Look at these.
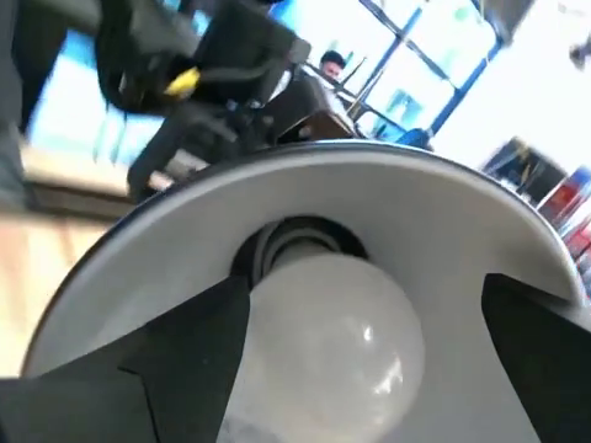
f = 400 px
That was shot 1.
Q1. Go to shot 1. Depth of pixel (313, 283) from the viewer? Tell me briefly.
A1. 123 mm or so.

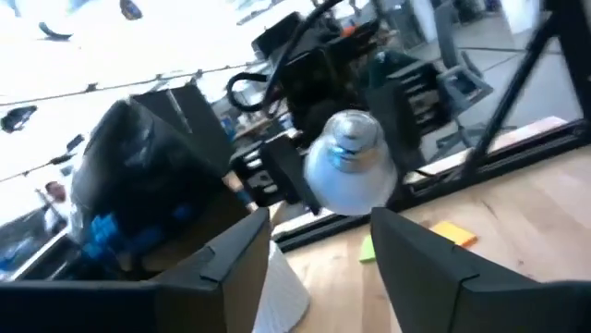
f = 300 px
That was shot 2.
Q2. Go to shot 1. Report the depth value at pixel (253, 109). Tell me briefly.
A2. 284 mm, roughly.

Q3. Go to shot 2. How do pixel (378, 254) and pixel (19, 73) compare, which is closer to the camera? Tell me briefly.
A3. Pixel (378, 254).

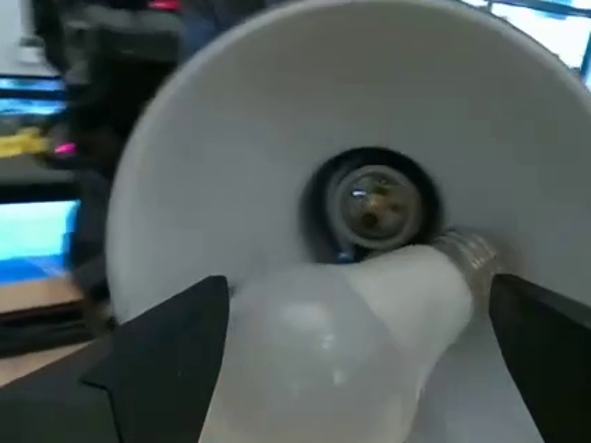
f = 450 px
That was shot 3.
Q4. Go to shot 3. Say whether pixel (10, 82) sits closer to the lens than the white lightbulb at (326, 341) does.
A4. No

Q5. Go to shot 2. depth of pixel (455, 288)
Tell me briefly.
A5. Looks like 60 mm.

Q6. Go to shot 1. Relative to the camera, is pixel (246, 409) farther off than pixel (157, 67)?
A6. No

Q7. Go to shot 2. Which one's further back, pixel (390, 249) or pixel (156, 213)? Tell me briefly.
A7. Pixel (156, 213), it's more distant.

